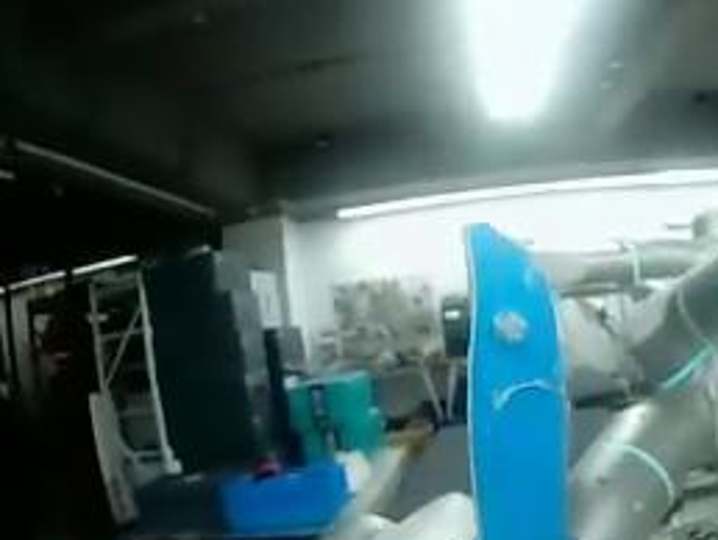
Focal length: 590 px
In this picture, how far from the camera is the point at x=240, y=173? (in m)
6.086m
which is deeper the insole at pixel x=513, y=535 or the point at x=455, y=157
the point at x=455, y=157
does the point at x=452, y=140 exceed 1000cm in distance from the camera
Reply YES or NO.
NO
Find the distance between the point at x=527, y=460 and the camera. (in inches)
3.2in
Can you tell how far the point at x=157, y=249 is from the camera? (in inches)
229.0in
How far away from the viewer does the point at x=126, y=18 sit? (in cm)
313.0cm
